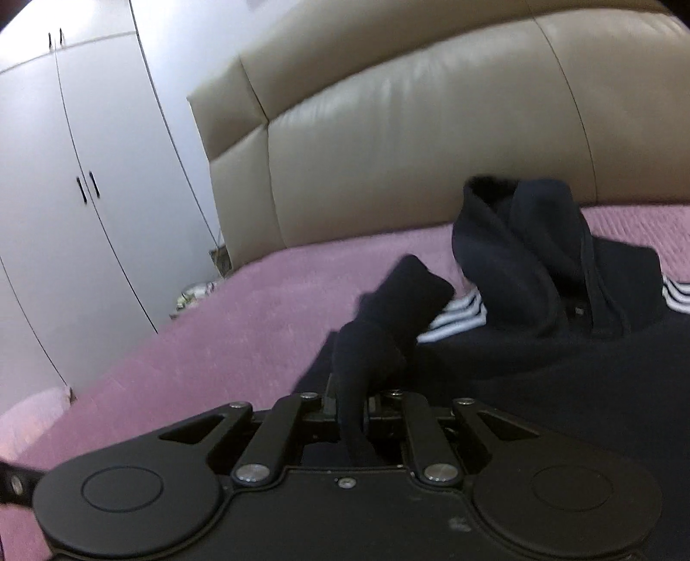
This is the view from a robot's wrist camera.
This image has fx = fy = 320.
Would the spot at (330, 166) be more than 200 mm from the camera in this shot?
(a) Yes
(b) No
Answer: (a)
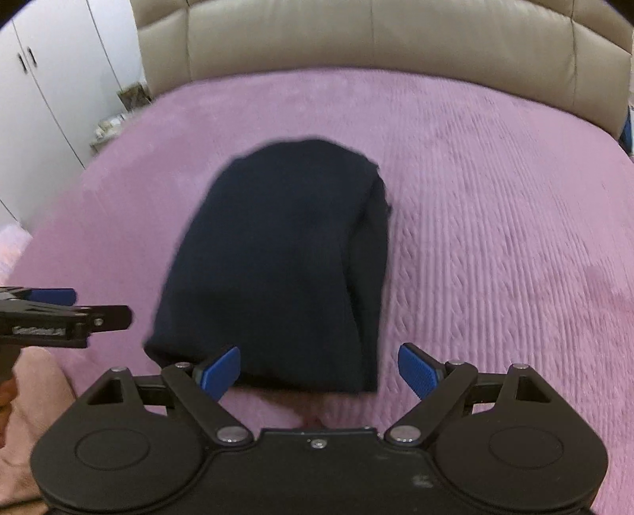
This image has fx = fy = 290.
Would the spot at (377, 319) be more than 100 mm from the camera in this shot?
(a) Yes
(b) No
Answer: (a)
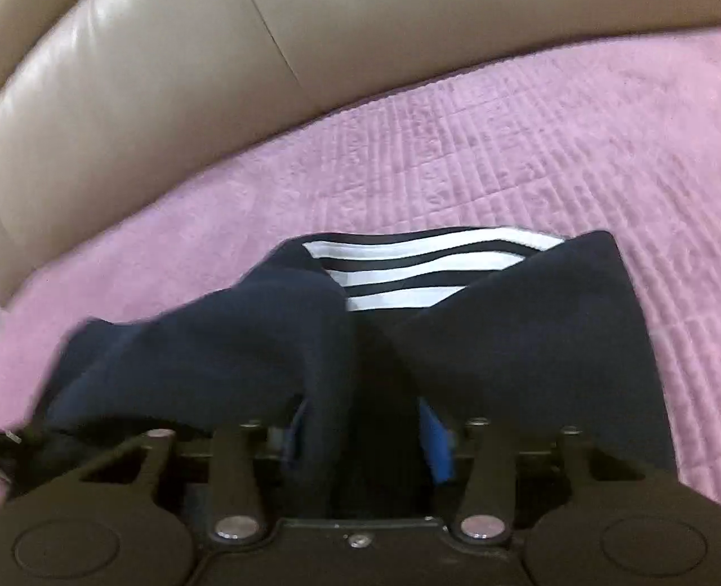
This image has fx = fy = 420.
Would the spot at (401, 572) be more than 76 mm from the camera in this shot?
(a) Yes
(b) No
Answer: (b)
